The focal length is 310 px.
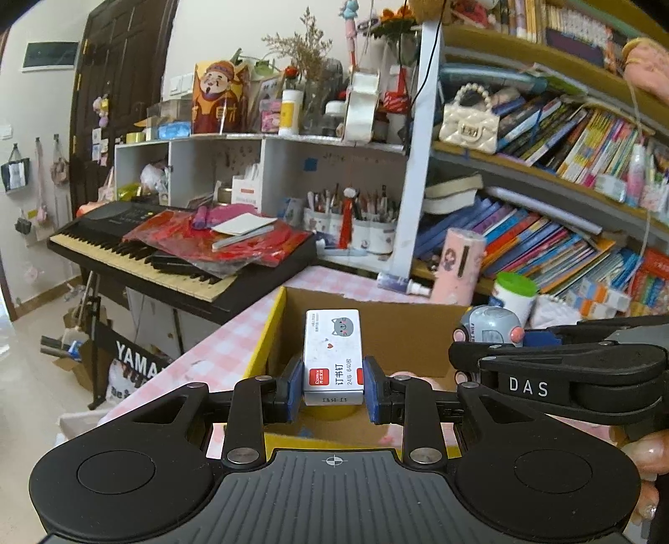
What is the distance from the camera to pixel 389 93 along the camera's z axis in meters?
0.684

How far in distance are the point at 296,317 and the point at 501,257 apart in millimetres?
568

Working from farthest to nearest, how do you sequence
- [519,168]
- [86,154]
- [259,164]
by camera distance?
[86,154], [259,164], [519,168]

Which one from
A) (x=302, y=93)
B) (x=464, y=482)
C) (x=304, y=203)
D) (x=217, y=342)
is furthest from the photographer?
(x=304, y=203)

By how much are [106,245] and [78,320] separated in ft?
2.289

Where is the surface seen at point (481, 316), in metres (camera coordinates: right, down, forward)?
(0.096, 0.018, 0.191)

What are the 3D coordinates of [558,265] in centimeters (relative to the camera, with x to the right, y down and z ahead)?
(56.7, -5.9, 65.0)

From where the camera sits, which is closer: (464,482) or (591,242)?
(464,482)

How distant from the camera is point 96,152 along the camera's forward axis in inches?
56.17

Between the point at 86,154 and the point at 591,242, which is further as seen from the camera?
the point at 86,154

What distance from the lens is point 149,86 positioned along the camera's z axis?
1.125 m

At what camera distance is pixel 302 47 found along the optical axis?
26.37 inches

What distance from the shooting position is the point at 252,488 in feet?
0.162

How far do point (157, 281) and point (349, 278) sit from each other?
435 millimetres

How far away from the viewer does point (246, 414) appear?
7.7 centimetres

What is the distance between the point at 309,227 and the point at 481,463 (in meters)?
0.933

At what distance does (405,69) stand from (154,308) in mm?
1274

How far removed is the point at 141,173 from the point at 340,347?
1.416 m

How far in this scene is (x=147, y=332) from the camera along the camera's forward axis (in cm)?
125.5

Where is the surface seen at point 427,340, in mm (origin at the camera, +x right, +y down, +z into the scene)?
(122, 70, 402)

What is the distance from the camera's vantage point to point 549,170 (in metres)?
0.576

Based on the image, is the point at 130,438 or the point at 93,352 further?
the point at 93,352

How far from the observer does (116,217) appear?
86.2 cm
